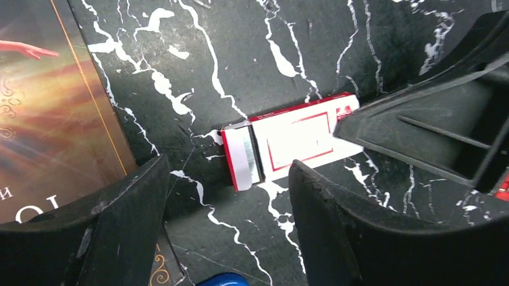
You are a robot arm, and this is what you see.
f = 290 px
Looking at the image, how far left or right of the fingertips is the red-and-white box seen at column 285, row 135?
Right by 3.5 cm
How far must you still advance to be level with the red-and-white box seen at column 285, row 135?
2.7 cm
